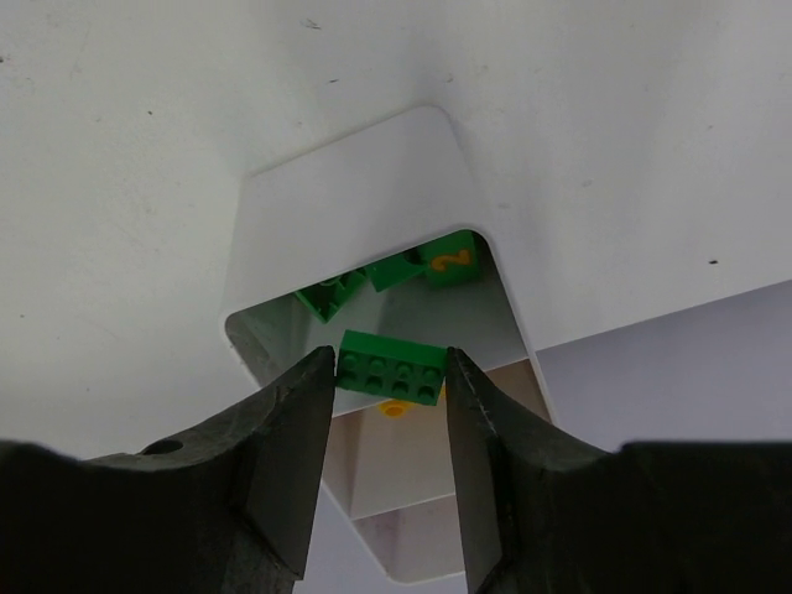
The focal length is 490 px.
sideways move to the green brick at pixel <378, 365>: 0.1 inches to the left
